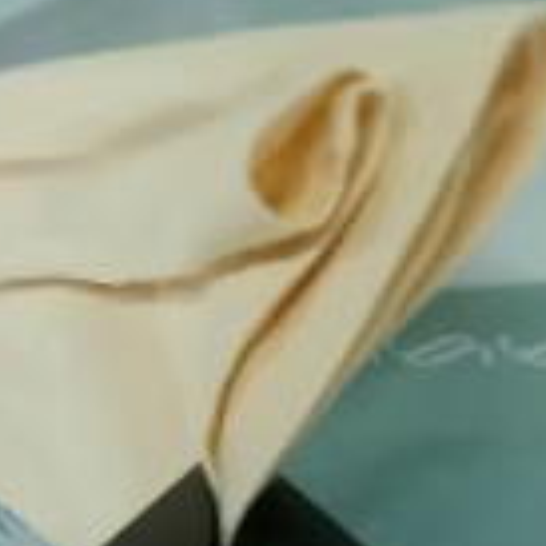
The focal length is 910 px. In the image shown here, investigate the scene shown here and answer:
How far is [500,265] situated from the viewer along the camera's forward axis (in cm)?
24.0

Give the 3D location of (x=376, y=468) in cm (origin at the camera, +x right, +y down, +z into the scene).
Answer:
(3.2, 6.1, 28.6)

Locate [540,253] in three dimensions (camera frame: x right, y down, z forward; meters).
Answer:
(0.067, -0.005, 0.233)

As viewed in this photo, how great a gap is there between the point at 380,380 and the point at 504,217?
66 mm

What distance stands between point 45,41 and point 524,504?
0.699 ft

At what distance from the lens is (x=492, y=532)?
267 mm

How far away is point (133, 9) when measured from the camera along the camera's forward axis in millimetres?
284

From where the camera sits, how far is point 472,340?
25.2cm

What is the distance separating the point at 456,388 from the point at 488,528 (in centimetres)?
4.4

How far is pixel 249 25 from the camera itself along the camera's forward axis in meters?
0.26

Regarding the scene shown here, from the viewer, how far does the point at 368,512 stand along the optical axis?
0.29 meters

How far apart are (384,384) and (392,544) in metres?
0.06

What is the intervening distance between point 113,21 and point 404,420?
0.15m

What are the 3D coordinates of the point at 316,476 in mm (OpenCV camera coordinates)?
(14, 67, 301)

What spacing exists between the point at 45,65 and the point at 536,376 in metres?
0.19

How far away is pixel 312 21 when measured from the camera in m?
0.25

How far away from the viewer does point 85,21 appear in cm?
29.8

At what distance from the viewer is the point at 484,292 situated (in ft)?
0.81
